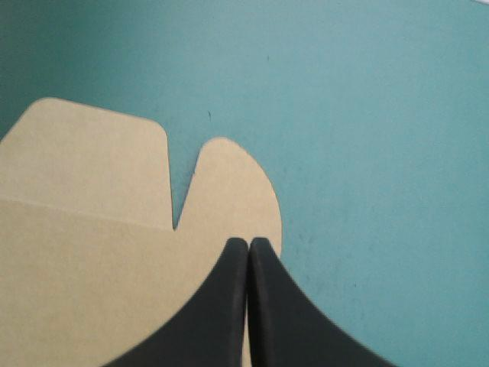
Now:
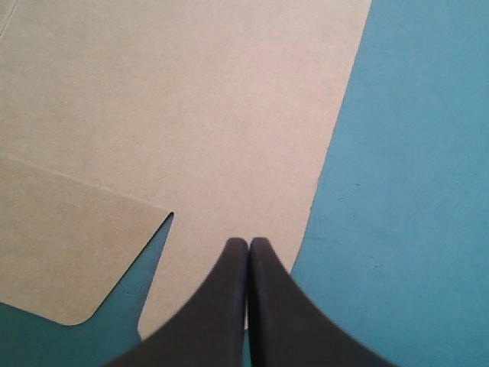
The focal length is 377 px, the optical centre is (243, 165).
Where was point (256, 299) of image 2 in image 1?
on the gripper
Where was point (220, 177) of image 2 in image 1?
out of view
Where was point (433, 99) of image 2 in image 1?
out of view
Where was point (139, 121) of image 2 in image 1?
out of view
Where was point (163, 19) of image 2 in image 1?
out of view
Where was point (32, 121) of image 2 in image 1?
out of view
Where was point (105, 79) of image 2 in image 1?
out of view
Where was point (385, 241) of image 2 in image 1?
out of view
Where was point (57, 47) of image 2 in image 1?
out of view
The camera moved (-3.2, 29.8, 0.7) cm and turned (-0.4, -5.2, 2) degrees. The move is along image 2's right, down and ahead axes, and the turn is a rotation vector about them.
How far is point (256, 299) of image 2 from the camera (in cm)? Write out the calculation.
Same point in image 1: it moves with the camera, so can't triangulate
Depth by eye: about 9.0 cm
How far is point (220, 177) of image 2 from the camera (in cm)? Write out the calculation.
Same point in image 1: out of view, so can't triangulate
Depth by eye: about 29.3 cm
